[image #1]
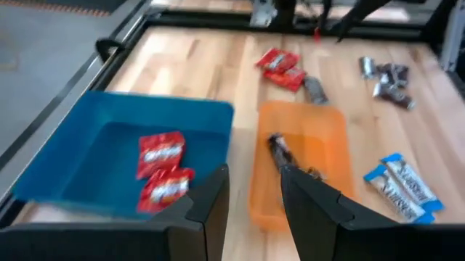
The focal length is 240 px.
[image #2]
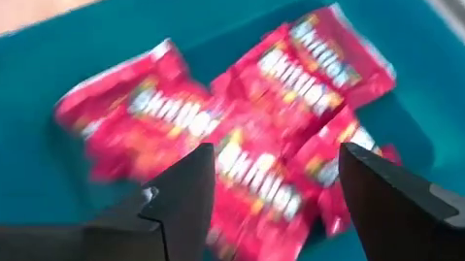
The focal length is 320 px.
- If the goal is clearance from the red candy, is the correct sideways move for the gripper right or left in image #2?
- Left.
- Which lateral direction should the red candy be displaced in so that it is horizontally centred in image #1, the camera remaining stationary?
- Right.
